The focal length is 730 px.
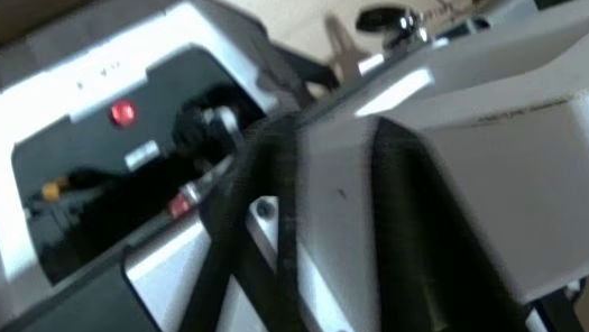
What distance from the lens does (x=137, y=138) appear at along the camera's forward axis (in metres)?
0.813

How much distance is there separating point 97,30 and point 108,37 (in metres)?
0.018

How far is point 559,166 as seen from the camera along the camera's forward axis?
267 millimetres

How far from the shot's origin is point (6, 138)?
724mm

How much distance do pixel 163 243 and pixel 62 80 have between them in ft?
1.434

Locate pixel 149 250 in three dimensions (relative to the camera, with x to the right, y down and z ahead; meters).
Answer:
(-0.077, 0.045, 0.385)

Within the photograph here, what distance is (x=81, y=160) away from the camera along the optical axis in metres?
0.782

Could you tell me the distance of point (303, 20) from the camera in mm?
1209

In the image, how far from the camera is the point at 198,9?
851 millimetres

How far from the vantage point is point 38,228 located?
75.5 cm

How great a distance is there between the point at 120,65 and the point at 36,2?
258mm

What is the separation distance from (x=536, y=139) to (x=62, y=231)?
61.3 cm

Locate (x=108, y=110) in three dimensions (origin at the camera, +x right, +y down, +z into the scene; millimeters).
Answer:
(-204, -61, 794)

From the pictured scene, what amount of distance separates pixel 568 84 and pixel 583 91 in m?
0.013

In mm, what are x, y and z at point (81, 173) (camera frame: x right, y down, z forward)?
(-231, 8, 783)

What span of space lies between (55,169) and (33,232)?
0.229 feet

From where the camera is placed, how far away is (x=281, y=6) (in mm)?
1184

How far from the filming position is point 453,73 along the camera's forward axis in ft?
1.402
